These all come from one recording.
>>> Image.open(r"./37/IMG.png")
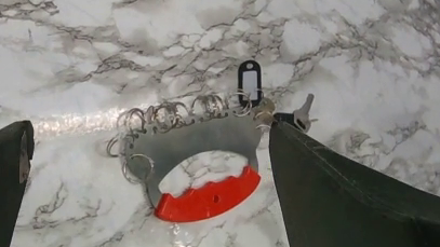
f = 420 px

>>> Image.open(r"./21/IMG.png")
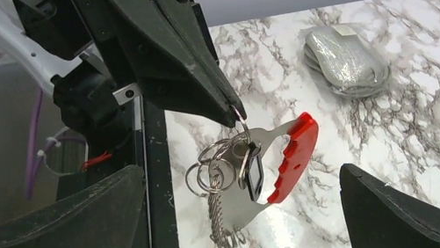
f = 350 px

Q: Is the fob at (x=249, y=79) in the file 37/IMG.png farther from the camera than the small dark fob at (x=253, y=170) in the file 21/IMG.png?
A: Yes.
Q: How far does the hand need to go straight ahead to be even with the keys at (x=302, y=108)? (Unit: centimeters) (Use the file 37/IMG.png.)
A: 19.0 centimeters.
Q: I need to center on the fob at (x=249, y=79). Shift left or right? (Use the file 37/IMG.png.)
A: Right.
